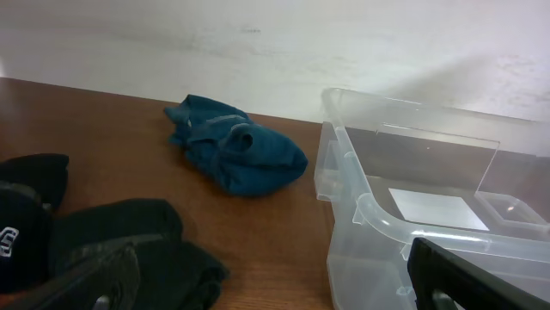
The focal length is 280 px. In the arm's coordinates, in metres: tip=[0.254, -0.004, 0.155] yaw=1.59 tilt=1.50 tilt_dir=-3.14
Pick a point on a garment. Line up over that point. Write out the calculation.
Garment: at (241, 153)
Going straight down, the gripper lands: below the picture
Offset right in the picture ~ -0.026 m
Offset up in the picture ~ 0.244 m
Picture right, in the arm's axes = (cos(yaw), sin(yaw)) = (cos(1.59), sin(1.59)) = (-0.019, 1.000)
Picture up, in the arm's axes = (-sin(yaw), cos(yaw)) = (-1.000, -0.019)
Move = offset right * picture right + offset up * picture up = -0.026 * (-0.019, 1.000) + 0.244 * (-1.000, -0.019) = (-0.244, -0.031) m
Goal = tip + move = (0.254, -0.004) + (-0.244, -0.031) = (0.010, -0.035) m
Length of the move = sqrt((-0.244)**2 + (-0.031)**2) = 0.246 m
Lined up already (within 0.02 m)? 0.246 >= 0.02, so no
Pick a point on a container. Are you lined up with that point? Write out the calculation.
Container: at (432, 171)
Going straight down, the gripper lands: below the picture
Offset right in the picture ~ 0.280 m
Offset up in the picture ~ 0.313 m
Picture right, in the arm's axes = (cos(yaw), sin(yaw)) = (cos(1.59), sin(1.59)) = (-0.019, 1.000)
Picture up, in the arm's axes = (-sin(yaw), cos(yaw)) = (-1.000, -0.019)
Move = offset right * picture right + offset up * picture up = 0.280 * (-0.019, 1.000) + 0.313 * (-1.000, -0.019) = (-0.318, 0.274) m
Goal = tip + move = (0.254, -0.004) + (-0.318, 0.274) = (-0.064, 0.270) m
Length of the move = sqrt((-0.318)**2 + 0.274**2) = 0.420 m
Lined up (within 0.02 m)? 0.420 >= 0.02, so no
